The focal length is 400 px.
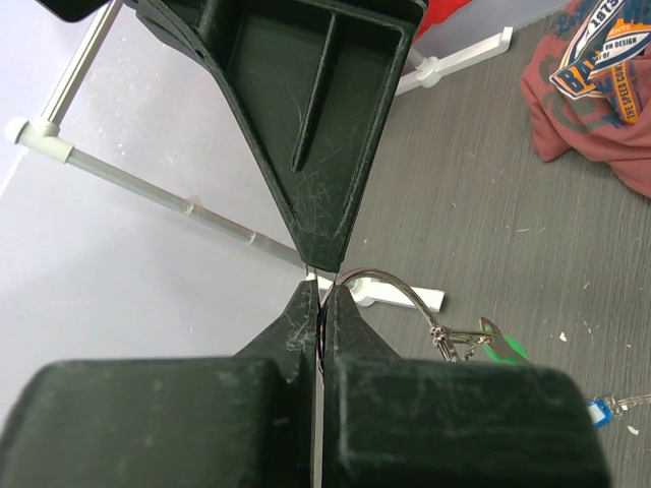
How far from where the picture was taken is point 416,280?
0.659 m

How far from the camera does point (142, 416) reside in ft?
0.105

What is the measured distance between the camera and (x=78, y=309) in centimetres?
65.1

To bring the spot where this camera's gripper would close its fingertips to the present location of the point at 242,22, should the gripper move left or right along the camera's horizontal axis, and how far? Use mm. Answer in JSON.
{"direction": "left", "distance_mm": 24}

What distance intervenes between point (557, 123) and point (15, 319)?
2.700ft

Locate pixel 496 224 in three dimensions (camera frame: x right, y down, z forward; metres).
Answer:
(0.248, -0.032, 0.575)

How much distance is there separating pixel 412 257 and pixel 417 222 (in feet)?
0.225

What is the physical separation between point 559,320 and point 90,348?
0.701 metres

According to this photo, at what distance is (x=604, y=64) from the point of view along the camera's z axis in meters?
0.447

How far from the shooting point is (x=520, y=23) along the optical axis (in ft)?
2.268

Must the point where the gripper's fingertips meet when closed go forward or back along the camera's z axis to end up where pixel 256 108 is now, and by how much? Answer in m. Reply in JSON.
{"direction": "back", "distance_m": 0.021}

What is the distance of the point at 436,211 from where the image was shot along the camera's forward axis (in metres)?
0.679

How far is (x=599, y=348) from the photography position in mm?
418

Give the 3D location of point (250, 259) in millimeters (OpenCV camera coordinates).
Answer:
(-154, 28, 817)

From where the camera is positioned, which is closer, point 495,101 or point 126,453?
point 126,453

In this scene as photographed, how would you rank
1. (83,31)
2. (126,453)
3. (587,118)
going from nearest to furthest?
(126,453), (587,118), (83,31)

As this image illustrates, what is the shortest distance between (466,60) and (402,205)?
0.970 ft

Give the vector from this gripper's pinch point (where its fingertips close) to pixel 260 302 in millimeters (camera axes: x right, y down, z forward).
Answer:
(-133, 101, 680)

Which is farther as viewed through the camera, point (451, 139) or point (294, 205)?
point (451, 139)

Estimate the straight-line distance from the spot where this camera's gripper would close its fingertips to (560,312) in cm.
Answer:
42.3

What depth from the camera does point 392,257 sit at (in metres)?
0.727

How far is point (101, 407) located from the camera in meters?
0.033

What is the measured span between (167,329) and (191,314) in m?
0.050

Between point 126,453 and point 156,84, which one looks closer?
point 126,453

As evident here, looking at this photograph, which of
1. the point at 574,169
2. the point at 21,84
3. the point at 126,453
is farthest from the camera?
the point at 21,84

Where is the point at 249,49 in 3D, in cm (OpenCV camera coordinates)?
(-2.4, -6.3, 12.7)

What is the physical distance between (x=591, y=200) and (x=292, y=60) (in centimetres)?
48.6
